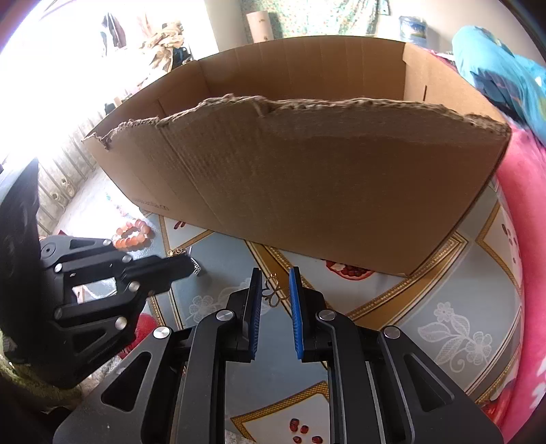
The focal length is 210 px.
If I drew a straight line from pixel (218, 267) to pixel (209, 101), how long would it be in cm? Pixel (209, 101) lies at a distance from pixel (218, 267) of about 16.0 centimetres.
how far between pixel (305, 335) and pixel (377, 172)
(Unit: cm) Pixel (305, 335) and pixel (377, 172) sit about 7.6 centimetres from each other.
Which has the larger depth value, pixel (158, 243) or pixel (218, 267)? Measured from the camera, the farther of pixel (158, 243) and pixel (218, 267) is pixel (158, 243).
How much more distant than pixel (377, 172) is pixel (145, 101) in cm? Depth-wise, pixel (145, 101) exceeds pixel (377, 172) by 15.9 centimetres.
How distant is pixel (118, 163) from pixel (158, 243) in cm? A straight line from pixel (158, 243) to pixel (118, 163) would be 11.3 centimetres long.
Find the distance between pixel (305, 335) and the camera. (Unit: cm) The depth at pixel (305, 335) is 7.2 centimetres.
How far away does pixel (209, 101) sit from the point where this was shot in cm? In this image, the depth of pixel (209, 101) is roughly 8.4 centimetres.
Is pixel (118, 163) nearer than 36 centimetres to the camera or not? yes
